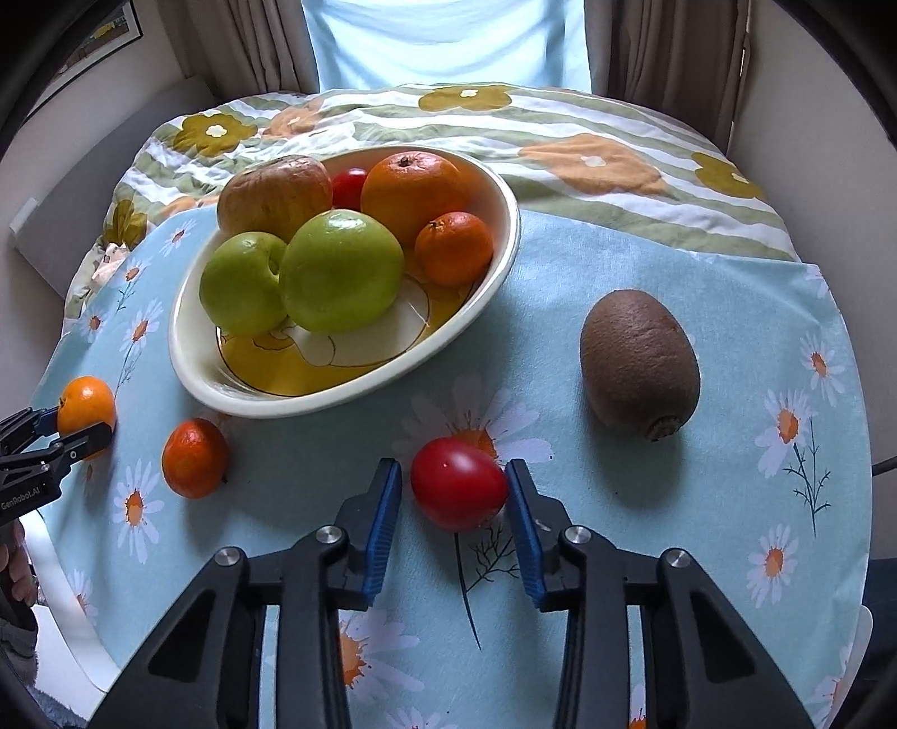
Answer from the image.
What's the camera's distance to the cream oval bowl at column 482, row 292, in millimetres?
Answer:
124 mm.
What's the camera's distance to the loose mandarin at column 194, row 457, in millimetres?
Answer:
115 mm.
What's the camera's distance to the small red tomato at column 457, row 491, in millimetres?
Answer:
106 mm.
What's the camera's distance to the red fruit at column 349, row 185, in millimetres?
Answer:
186 mm.
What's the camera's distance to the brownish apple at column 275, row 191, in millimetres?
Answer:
139 mm.
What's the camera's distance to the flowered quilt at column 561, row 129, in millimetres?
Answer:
589 mm.
